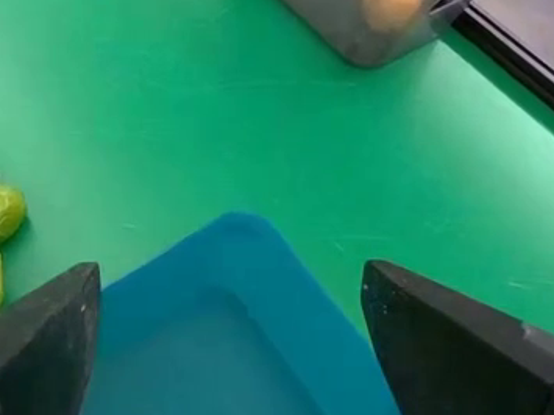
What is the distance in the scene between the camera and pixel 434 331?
0.286ft

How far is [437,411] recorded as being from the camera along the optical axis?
8.8cm

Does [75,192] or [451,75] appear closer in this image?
[75,192]

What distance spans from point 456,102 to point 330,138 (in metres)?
0.125

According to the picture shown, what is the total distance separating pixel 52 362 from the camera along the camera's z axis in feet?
0.237

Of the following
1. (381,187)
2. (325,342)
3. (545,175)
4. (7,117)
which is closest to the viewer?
(325,342)

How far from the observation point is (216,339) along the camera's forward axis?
0.287m

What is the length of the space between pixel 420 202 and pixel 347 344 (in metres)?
0.143

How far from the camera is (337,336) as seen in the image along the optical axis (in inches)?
10.98

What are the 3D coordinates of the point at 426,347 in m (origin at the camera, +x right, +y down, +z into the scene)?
(0.024, 0.023, 0.089)

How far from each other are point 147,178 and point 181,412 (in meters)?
0.148

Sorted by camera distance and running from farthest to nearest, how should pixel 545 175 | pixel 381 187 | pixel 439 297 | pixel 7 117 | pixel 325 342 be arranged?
pixel 545 175 → pixel 381 187 → pixel 7 117 → pixel 325 342 → pixel 439 297

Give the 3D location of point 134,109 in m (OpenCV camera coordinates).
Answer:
(-0.103, -0.071, 0.355)

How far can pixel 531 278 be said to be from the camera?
0.374 m

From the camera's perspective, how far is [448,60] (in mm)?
466

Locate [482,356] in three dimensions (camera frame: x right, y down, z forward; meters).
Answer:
(0.028, 0.021, 0.077)

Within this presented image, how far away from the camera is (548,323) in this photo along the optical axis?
0.360 meters

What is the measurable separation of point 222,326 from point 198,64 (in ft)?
0.685

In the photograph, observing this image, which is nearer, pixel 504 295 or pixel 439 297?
pixel 439 297

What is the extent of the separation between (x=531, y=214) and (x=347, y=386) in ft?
0.690

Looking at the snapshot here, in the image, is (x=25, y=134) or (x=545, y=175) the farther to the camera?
(x=545, y=175)

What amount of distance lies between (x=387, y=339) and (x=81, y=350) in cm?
5.7

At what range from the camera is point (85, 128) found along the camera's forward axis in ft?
1.100
